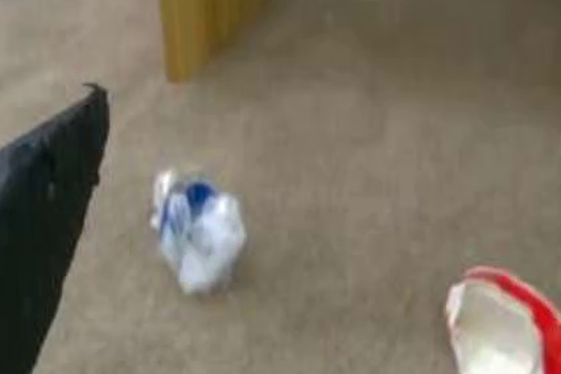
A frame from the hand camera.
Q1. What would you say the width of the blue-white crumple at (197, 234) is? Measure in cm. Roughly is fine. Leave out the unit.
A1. 10

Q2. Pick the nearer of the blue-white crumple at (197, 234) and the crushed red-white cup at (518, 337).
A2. crushed red-white cup

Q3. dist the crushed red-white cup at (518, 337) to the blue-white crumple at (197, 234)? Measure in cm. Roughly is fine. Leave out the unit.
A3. 33

